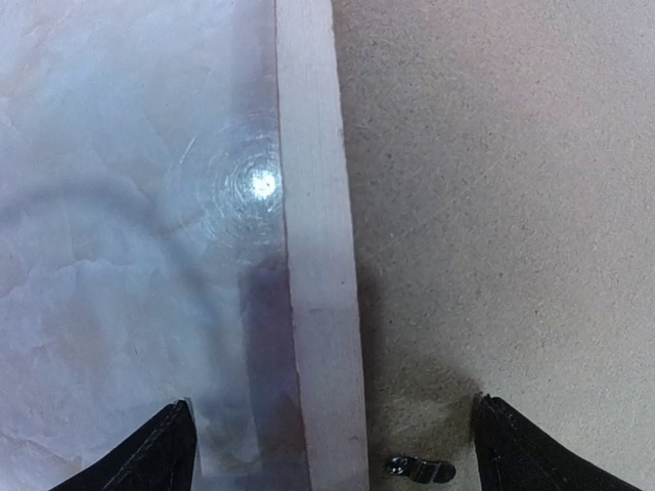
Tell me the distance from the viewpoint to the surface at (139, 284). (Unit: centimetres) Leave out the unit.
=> 9.4
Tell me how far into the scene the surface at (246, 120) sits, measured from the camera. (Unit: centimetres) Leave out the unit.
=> 9.9
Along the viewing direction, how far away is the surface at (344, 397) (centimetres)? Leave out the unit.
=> 8.7
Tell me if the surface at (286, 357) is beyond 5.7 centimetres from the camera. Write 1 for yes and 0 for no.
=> 1
